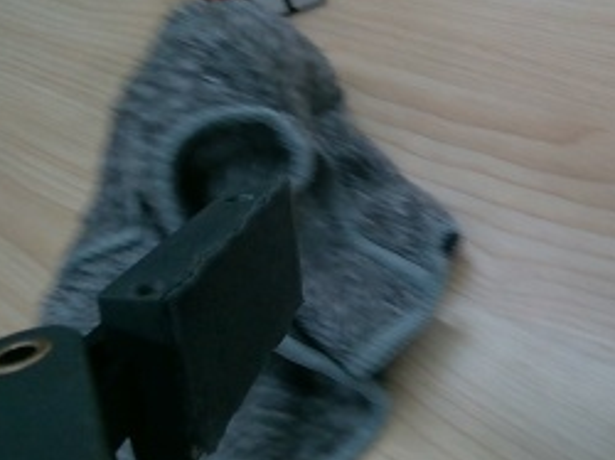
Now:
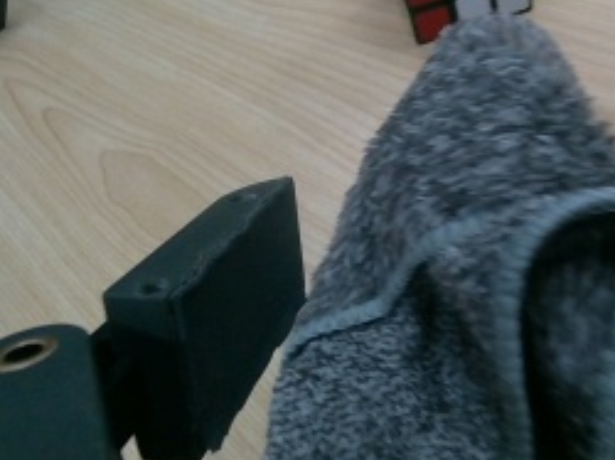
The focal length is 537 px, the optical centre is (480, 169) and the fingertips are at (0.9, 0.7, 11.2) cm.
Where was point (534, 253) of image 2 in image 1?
[178, 151]
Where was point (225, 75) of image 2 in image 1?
[41, 74]
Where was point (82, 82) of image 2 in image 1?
out of view
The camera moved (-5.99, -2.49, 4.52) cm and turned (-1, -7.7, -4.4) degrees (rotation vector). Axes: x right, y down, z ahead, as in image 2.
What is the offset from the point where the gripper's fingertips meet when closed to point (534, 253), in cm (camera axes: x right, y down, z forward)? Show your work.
In image 1: (178, 151)
Lens distortion: small
Corrected for the turn = (178, 151) rotated by (1, 7.7, 4.4) degrees = (269, 124)
Disparity in x = 269 - 534 = -265 px
Pixels from centre = 269 - 480 = -211 px
Depth = (focal length × move right - pixels from centre × move ahead) / disparity = (537 × (-5.99) - (-211) × 4.52) / (-265) = (-3216.63 - (-953.72)) / (-265) = -2262.91 / (-265) = 8.5 cm
Right of the camera = (x - centre x) × depth / focal length = (534 - 480) × 8.5 / 537 = 0.9 cm
Down from the camera = (y - centre y) × depth / focal length = (253 - 169) × 8.5 / 537 = 1.3 cm
Offset = (right, down, depth) - fingertips = (0.9, 1.3, 8.5) - (0.9, 0.7, 11.2) = (0.0, 0.6, -2.7) cm
If I closed now, would that point be between the fingertips? maybe
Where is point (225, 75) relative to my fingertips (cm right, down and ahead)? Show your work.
In image 1: (41, 74)
Lens distortion: small
Corrected for the turn = (41, 74) rotated by (1, 7.7, 4.4) degrees = (157, 45)
Disparity in x = 157 - 225 = -68 px
Pixels from centre = 157 - 480 = -323 px
Depth = (focal length × move right - pixels from centre × move ahead) / disparity = (537 × (-5.99) - (-323) × 4.52) / (-68) = (-3216.63 - (-1459.96)) / (-68) = -1756.67 / (-68) = 25.8 cm
Right of the camera = (x - centre x) × depth / focal length = (225 - 480) × 25.8 / 537 = -12.3 cm
Down from the camera = (y - centre y) × depth / focal length = (75 - 169) × 25.8 / 537 = -4.5 cm
Offset = (right, down, depth) - fingertips = (-12.3, -4.5, 25.8) - (0.9, 0.7, 11.2) = (-13.2, -5.2, 14.6) cm
If I closed now, would that point be between the fingertips? no
